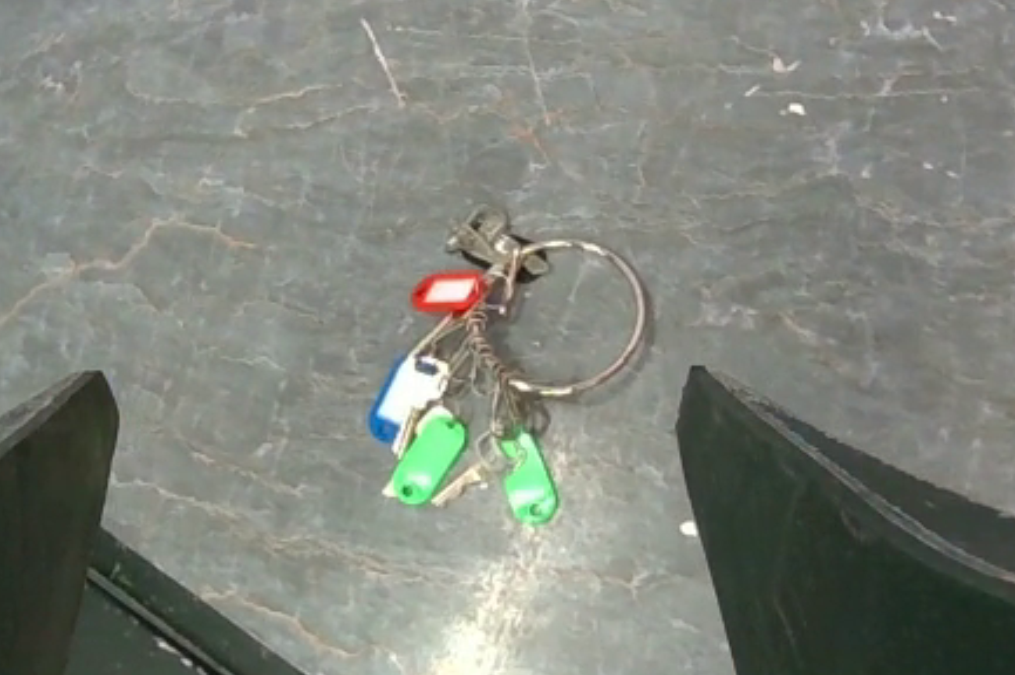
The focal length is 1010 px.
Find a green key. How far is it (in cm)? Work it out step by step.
Position in the image: (526, 486)
Opposite edges: (511, 434), (541, 523)
Span in the image = √((541 - 511)² + (523 - 434)²) = 94 px
True span ≈ 4.4 cm
Distance = focal length × true span / span in the image = 1010 × 4.4 / 94 = 47.3 cm
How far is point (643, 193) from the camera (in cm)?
49.9
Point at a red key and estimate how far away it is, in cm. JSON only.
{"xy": [451, 291], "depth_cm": 51.2}
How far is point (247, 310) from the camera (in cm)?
57.4
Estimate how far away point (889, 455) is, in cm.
42.1
